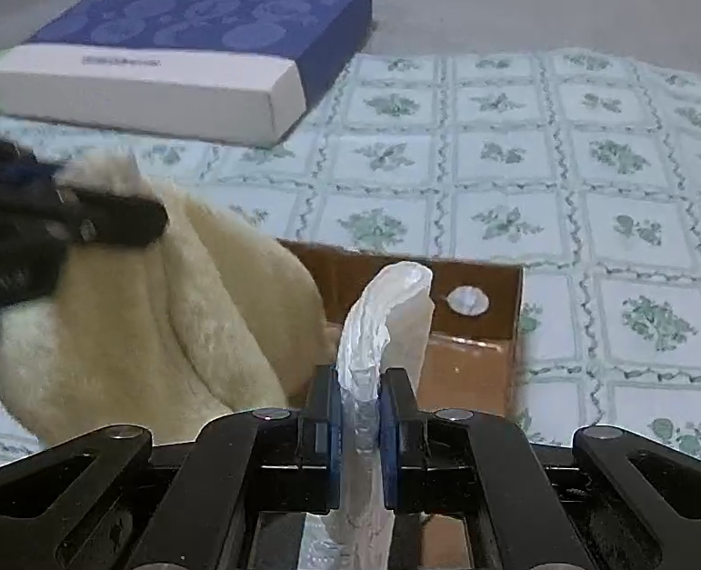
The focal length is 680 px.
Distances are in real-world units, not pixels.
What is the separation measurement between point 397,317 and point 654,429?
0.29 m

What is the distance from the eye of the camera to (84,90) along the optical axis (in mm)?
613

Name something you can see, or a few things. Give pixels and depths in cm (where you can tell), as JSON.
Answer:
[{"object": "white plastic-wrapped soft pack", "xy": [381, 320], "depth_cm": 13.9}, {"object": "brown cardboard box", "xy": [472, 347], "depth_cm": 41.7}, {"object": "cream fleece cloth", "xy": [176, 310]}]

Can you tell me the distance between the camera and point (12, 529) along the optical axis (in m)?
0.07

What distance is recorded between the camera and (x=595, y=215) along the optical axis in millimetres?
486

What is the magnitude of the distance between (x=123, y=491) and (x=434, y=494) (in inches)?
1.79

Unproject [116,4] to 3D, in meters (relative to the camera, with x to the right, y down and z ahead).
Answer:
(-0.285, -0.334, 0.737)

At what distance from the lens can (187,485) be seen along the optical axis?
0.273 ft

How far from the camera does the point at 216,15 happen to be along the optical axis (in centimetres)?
67.7

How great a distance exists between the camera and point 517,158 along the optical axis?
54.1cm

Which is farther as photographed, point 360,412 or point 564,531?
point 360,412

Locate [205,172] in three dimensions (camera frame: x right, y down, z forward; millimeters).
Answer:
(-124, -95, 566)

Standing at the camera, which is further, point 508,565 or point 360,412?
point 360,412

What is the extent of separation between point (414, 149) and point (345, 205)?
91mm

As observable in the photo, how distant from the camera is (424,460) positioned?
102mm

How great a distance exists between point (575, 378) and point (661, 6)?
622mm

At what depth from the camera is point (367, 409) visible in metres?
0.13

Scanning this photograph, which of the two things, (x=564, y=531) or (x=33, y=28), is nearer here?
(x=564, y=531)
